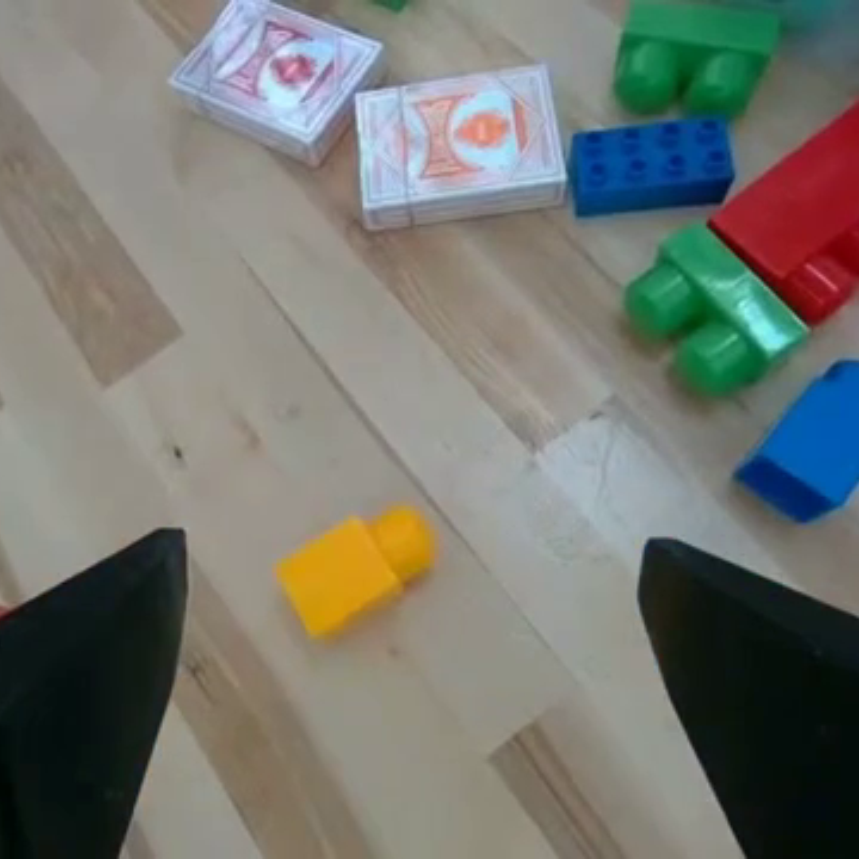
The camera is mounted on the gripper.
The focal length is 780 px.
1. What's the gripper-frame vertical offset between the gripper's line and the long red brick at pixel x=841, y=177?
43 millimeters up
2. How far apart are the fingertips and the blue brick at pixel x=652, y=165?
288 millimeters
3. where's the yellow brick at pixel x=354, y=573 from the tool tip, lateral vertical and depth
7 millimeters left / 94 millimeters down / 154 millimeters forward
4. Compute the depth of the long red brick at pixel x=841, y=177 in camera coordinates.
303 millimeters
5. Quick one: lateral offset from the jaws to the long red brick at pixel x=841, y=177?
185 millimeters right
